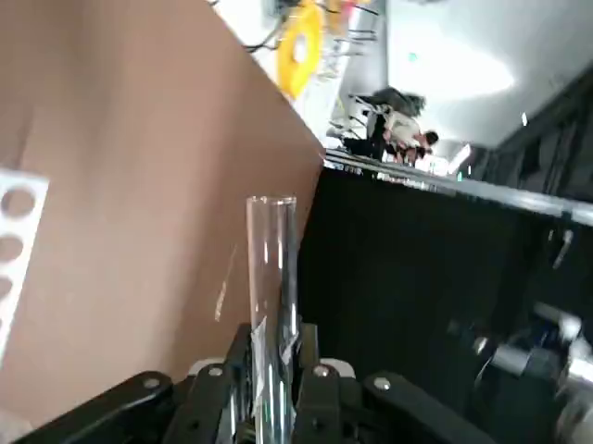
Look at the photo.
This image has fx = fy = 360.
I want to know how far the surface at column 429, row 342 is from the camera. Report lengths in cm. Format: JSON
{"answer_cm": 130.9}

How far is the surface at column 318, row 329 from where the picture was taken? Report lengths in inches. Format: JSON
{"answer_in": 55.5}

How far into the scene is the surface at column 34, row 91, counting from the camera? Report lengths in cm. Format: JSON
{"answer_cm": 32.4}

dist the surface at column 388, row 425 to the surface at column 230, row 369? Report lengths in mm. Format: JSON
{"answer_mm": 50}

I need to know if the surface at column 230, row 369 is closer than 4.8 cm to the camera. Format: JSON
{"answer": false}

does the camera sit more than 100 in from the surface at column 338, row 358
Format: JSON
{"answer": false}

